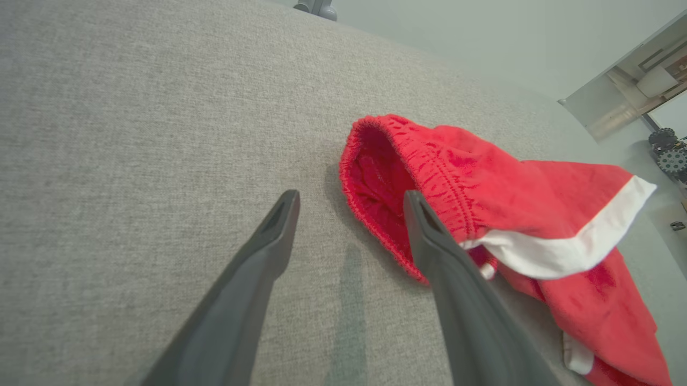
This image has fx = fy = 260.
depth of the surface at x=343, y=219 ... 5.8 inches.
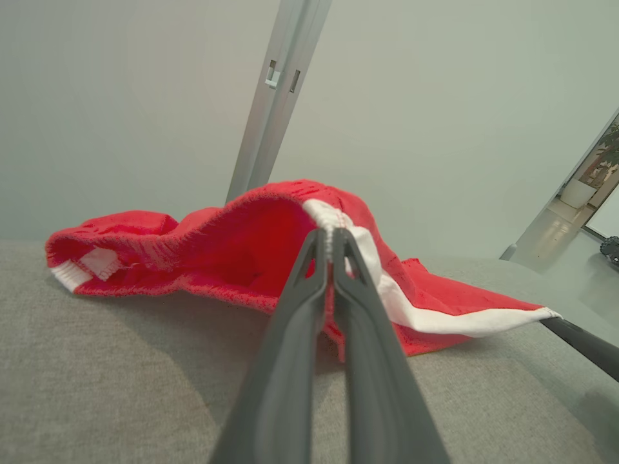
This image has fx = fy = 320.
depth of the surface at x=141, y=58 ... 13.4 inches.
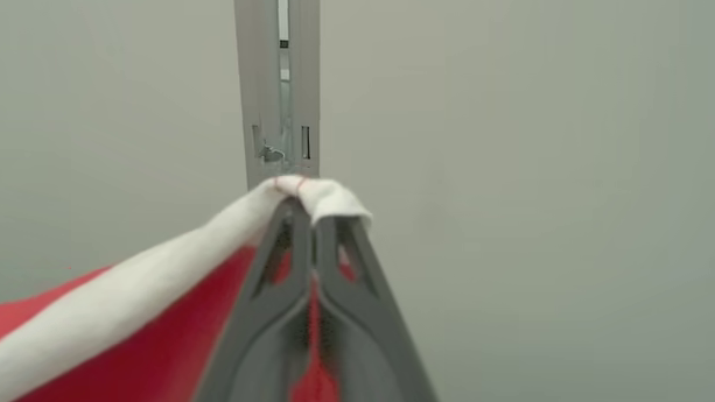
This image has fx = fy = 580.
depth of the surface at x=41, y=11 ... 19.2 inches.
